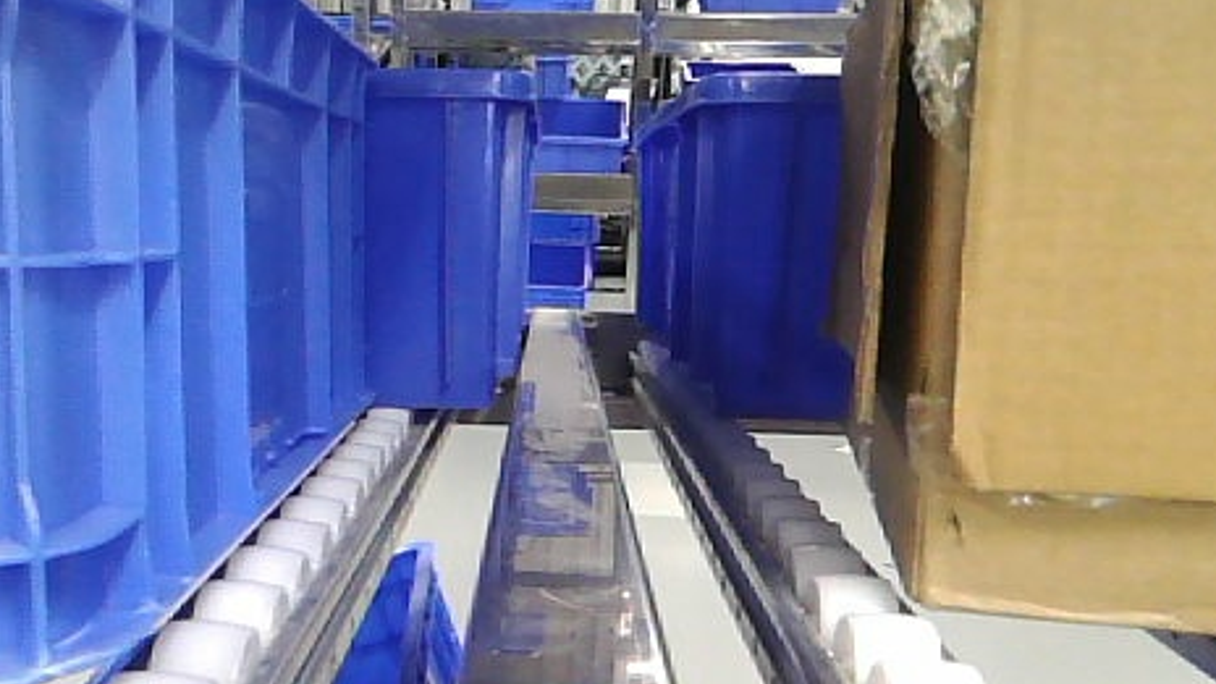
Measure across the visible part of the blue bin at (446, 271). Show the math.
Real size ≈ 16.8 cm
Opposite edges: (445, 405), (450, 70)
Size in pixels = √((450 − 445)² + (405 − 70)²) = 335 px
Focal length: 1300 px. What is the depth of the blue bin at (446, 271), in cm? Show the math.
Depth = focal length × real size / size in pixels = 1300 × 16.8 / 335 = 65.2 cm
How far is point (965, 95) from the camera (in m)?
0.325
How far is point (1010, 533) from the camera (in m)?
0.340
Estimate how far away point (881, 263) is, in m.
0.372
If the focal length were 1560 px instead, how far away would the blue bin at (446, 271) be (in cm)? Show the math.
Depth = focal length × real size / size in pixels = 1560 × 16.8 / 335 = 78.2 cm
